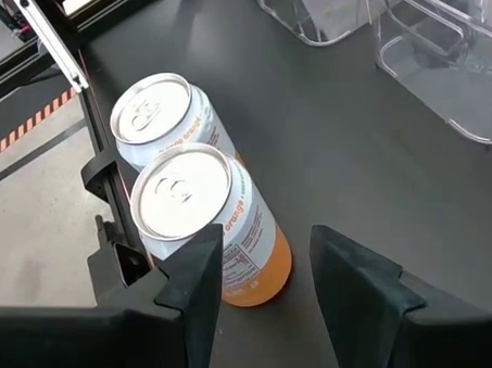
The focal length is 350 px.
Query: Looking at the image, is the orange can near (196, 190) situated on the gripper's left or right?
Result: left
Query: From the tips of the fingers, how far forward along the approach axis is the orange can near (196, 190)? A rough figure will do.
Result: 0.07m
